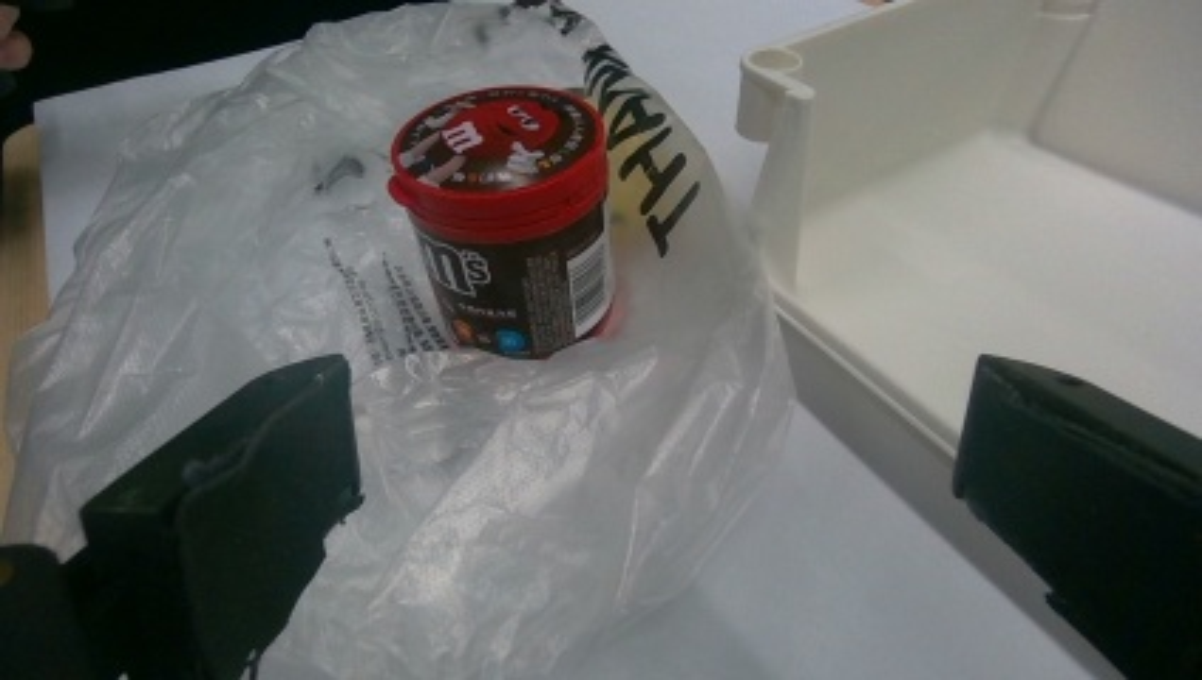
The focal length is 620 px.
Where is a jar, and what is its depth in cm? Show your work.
Pixel: (506, 219)
Edge pixels: (416, 225), (606, 220)
Size in pixels = sqrt((606 - 416)^2 + (225 - 220)^2) = 190 px
Actual size: about 5.6 cm
Distance = focal length * actual size / size in pixels = 620 * 5.6 / 190 = 18.3 cm
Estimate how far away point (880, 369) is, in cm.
17.6
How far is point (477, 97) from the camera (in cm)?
19.8
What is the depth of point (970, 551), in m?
0.16
